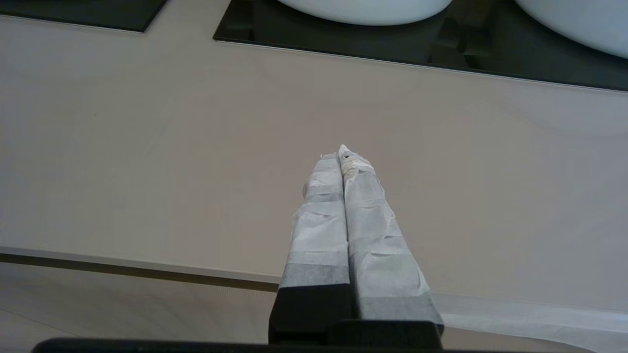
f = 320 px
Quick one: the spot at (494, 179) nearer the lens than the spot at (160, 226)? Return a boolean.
False
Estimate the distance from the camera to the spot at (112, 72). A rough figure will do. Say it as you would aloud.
Three hundred thirty-one millimetres
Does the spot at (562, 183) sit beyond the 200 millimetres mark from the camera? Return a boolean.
True
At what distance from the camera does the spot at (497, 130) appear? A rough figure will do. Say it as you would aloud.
Three hundred nineteen millimetres
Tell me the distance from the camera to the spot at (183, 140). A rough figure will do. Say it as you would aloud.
Two hundred eighty-seven millimetres
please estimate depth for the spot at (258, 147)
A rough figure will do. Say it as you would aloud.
Two hundred eighty-eight millimetres
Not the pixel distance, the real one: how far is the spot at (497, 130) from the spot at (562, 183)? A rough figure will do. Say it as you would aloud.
Seventy-five millimetres
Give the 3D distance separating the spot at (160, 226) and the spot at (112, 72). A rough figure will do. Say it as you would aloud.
Two hundred millimetres
